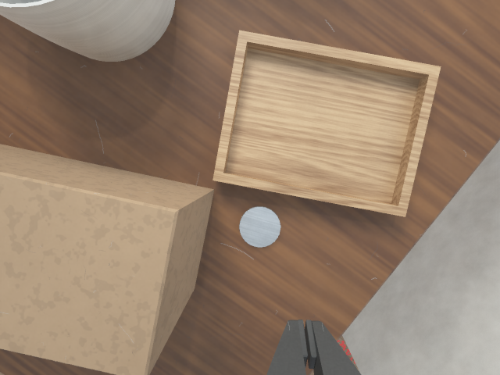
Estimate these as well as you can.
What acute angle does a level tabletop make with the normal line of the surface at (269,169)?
90°
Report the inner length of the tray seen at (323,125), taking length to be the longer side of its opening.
9.2 cm
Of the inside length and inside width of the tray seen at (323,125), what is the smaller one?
6.7 cm
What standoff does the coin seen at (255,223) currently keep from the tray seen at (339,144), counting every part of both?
1.0 cm
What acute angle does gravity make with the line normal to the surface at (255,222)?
0°
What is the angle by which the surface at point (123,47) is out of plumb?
5°
